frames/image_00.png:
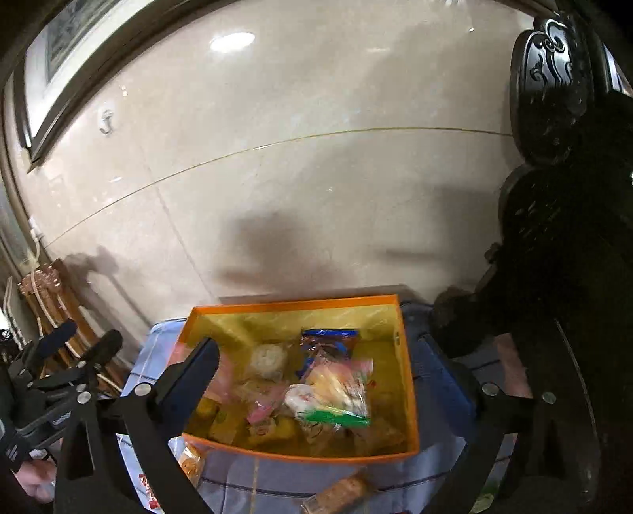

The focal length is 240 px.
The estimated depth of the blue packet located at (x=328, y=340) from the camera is 39.1 centimetres.
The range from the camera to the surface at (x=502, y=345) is 31.5 centimetres.
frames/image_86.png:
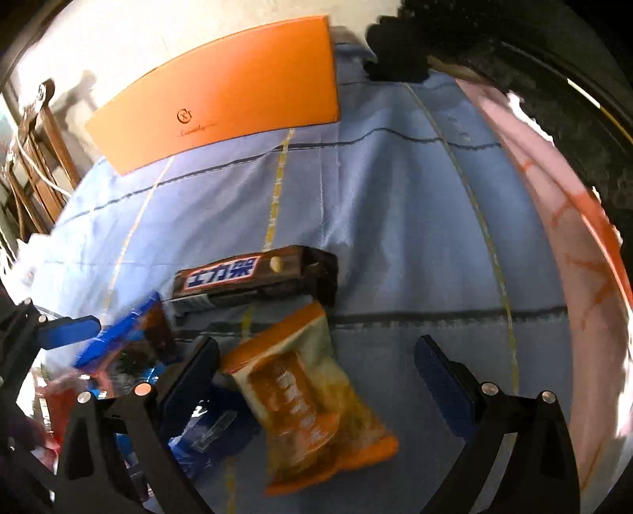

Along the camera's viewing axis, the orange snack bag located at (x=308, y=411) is 8.2 centimetres out.
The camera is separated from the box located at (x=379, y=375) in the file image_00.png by 34.0 centimetres.
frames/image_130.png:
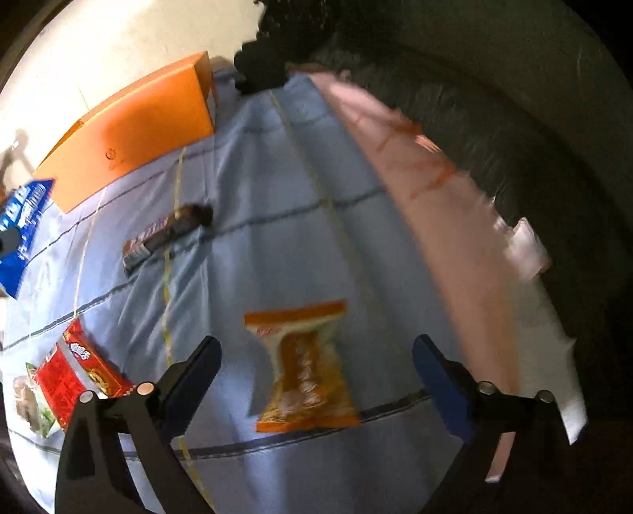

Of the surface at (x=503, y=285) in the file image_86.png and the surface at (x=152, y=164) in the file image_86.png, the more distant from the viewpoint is the surface at (x=152, y=164) in the file image_86.png.
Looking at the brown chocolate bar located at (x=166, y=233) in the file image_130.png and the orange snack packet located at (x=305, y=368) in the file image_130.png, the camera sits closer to the orange snack packet.
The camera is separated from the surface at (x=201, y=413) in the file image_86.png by 8.9 centimetres.
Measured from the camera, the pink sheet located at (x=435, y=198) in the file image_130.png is 20.1 centimetres away.
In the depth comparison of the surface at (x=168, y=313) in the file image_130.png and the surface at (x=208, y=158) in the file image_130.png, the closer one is the surface at (x=168, y=313) in the file image_130.png.
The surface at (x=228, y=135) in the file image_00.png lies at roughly 25.6 centimetres from the camera.
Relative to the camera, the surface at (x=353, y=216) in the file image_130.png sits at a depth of 19.0 centimetres.
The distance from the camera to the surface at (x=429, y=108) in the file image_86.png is 22.5 centimetres.
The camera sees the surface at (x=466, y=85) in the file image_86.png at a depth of 25.9 centimetres.
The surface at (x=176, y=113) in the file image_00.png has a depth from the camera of 23.3 centimetres.
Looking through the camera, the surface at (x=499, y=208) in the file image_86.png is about 13.7 centimetres away.
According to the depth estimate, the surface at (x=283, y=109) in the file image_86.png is 21.2 centimetres from the camera.
